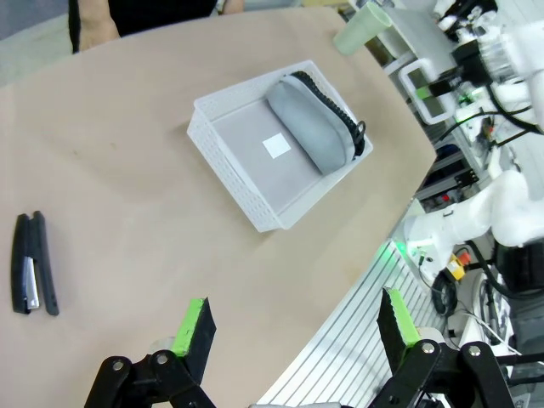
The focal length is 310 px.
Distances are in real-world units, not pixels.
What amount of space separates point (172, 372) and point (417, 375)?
0.265 ft

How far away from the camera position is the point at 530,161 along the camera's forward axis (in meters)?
2.443

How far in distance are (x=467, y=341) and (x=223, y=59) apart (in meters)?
1.008

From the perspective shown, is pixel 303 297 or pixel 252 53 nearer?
pixel 303 297

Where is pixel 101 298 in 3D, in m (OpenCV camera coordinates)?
(-0.206, 0.109, 0.325)

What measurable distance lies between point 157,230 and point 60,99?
247 millimetres

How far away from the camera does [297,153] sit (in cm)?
55.5

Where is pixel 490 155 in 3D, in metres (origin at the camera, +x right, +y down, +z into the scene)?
(1.510, -0.373, 1.749)

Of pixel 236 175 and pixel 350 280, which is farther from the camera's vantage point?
pixel 350 280

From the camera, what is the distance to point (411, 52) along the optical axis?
1.452 metres

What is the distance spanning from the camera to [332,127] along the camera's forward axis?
50.9 centimetres

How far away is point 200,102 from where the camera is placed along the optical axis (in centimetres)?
39.2

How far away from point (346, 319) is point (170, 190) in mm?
508

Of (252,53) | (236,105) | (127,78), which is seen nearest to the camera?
(127,78)

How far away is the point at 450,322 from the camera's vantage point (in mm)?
882

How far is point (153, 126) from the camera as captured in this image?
1.392 feet

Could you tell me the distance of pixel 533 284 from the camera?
67.99 inches
